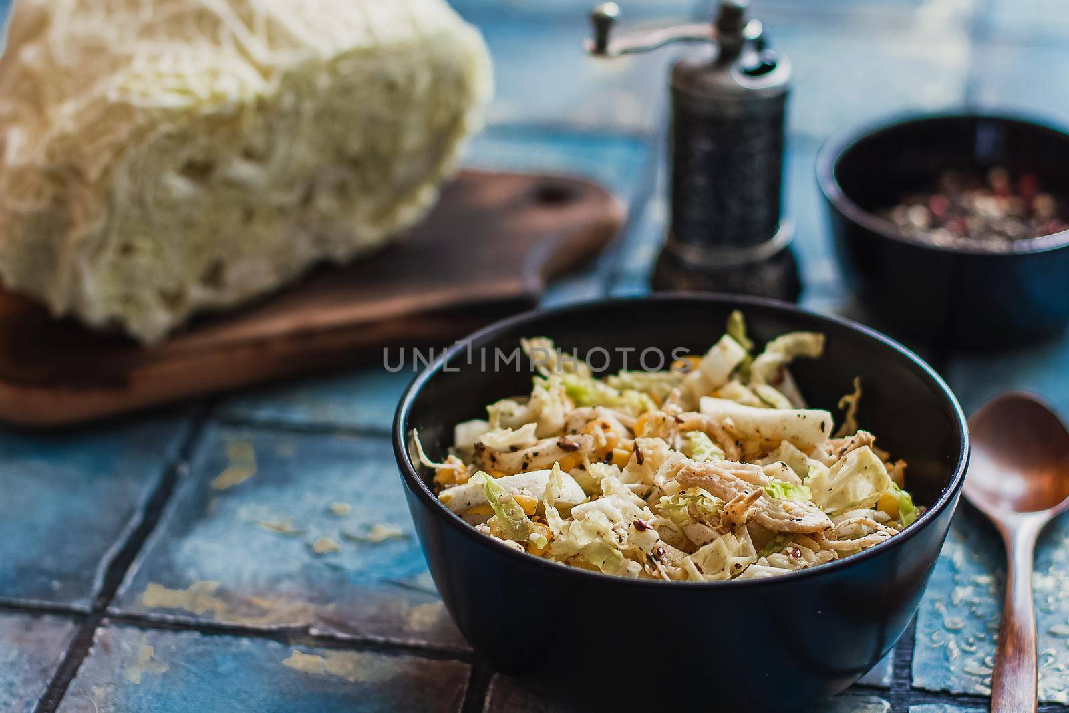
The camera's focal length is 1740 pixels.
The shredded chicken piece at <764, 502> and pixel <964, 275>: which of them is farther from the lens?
pixel <964, 275>
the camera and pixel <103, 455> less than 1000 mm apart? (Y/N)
Y
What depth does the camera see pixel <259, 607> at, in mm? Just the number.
514
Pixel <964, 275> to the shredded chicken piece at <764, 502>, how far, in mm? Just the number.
172
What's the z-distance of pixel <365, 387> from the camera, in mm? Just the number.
621
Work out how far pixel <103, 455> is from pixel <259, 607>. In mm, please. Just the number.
108
